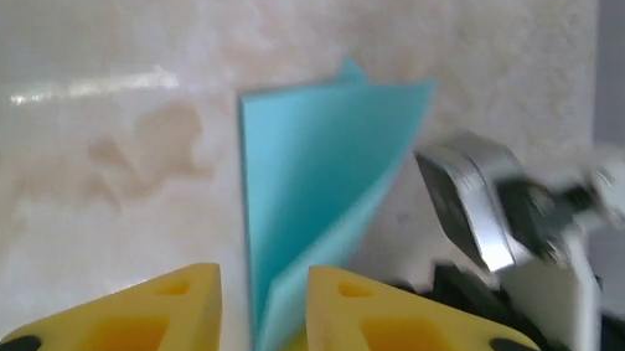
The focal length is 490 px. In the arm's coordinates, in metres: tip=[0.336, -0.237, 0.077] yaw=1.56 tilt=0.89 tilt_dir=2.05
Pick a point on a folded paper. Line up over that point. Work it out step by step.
Folded paper: at (319, 168)
Where the gripper would land: (97, 217)
Error right in the picture ≈ 0.095 m
Error up in the picture ≈ 0.002 m
Picture right, in the arm's axes = (cos(yaw), sin(yaw)) = (cos(1.56), sin(1.56)) = (0.011, 1.000)
Picture up, in the arm's axes = (-sin(yaw), cos(yaw)) = (-1.000, 0.011)
Move = error right * picture right + error up * picture up = 0.095 * (0.011, 1.000) + 0.002 * (-1.000, 0.011) = (-0.001, 0.095) m
Goal = tip + move = (0.336, -0.237) + (-0.001, 0.095) = (0.335, -0.142) m
Length of the move = sqrt((-0.001)^2 + 0.095^2) = 0.095 m
Lined up before the move (within 0.02 m)? 0.095 >= 0.02, so no
